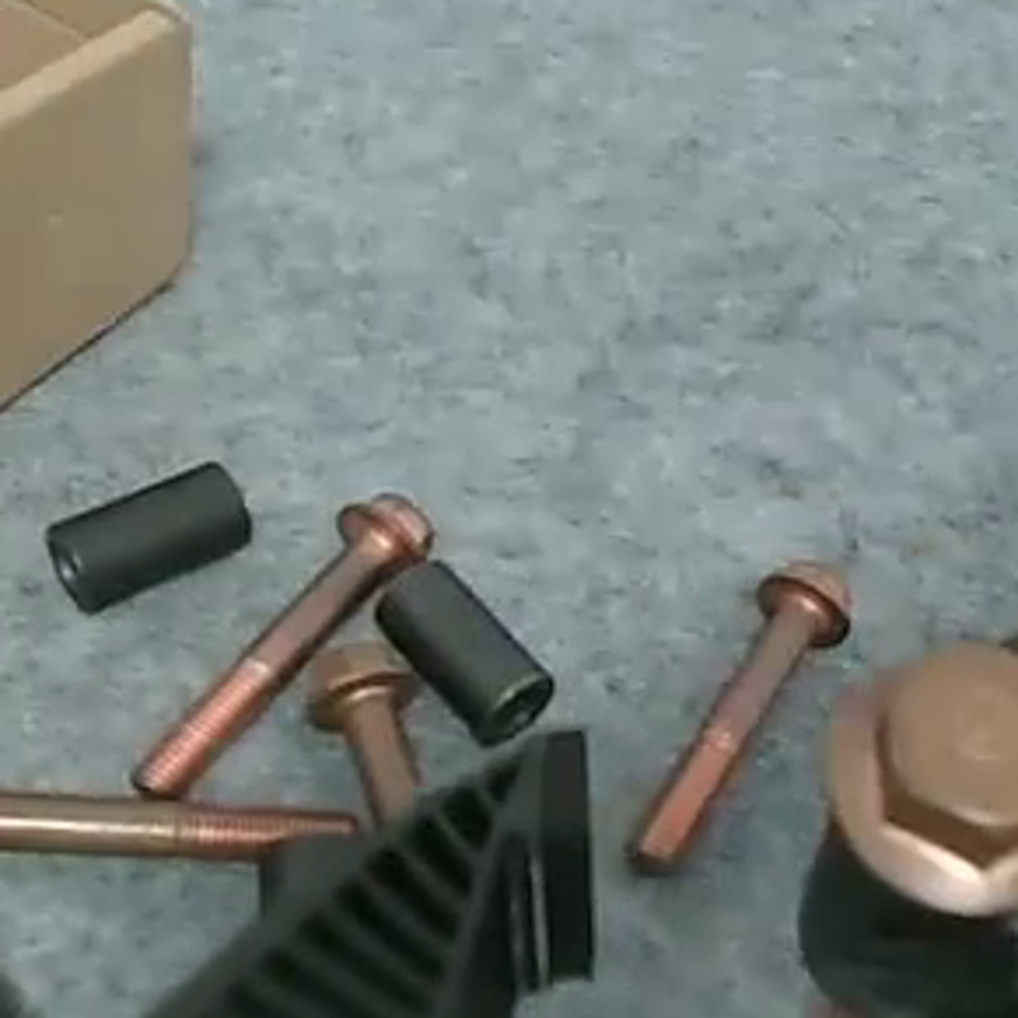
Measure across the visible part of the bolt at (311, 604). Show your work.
Physical size ≈ 7.3 cm
Edge pixels: (134, 780), (413, 505)
Size in pixels = sqrt((413 - 134)^2 + (780 - 505)^2) = 392 px
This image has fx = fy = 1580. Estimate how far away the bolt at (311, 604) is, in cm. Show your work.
Depth = focal length * physical size / size in pixels = 1580 * 7.3 / 392 = 29.4 cm
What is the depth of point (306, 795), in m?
0.286
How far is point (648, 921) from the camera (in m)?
0.284
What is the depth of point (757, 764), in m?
0.311
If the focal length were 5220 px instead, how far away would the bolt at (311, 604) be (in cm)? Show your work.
Depth = focal length * physical size / size in pixels = 5220 * 7.3 / 392 = 97.2 cm
